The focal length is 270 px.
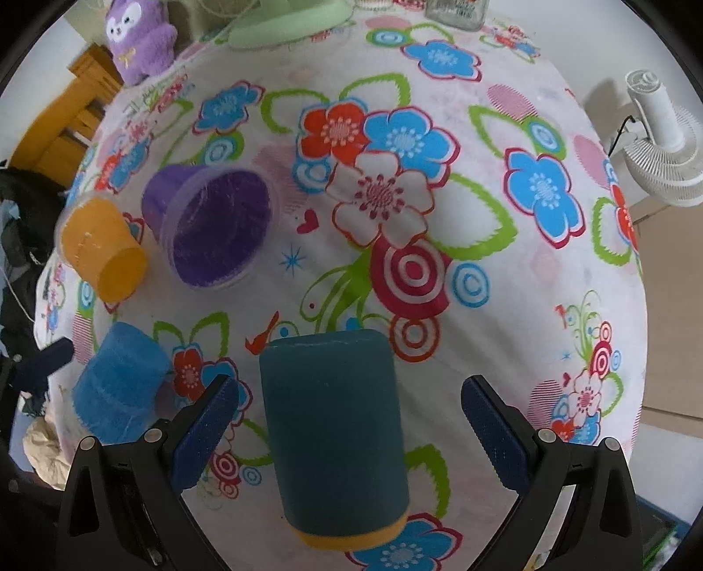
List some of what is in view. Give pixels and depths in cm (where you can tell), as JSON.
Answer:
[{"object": "white fan", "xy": [663, 145]}, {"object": "dark teal cup", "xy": [335, 431], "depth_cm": 10.0}]

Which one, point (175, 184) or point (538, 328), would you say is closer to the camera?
point (175, 184)

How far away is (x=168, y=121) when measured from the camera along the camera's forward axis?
20.1cm

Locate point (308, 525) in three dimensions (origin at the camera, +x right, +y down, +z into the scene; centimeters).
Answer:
(-1.9, 10.5, 9.2)

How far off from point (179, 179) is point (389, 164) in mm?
131

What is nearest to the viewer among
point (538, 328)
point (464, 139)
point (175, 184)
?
point (175, 184)

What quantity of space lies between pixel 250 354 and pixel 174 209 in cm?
9.9

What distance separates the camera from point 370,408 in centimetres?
10.4

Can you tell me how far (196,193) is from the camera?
9.9 centimetres

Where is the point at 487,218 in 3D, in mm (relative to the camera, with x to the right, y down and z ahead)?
(90, -54, 155)

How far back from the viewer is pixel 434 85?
0.566 ft

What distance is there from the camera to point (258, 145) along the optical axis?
7.02 inches

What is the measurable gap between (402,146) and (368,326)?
128mm

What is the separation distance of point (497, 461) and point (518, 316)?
103mm

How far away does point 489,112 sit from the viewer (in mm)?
165

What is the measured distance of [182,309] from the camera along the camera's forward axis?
169mm

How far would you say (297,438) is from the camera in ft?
0.334

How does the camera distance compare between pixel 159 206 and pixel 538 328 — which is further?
pixel 538 328
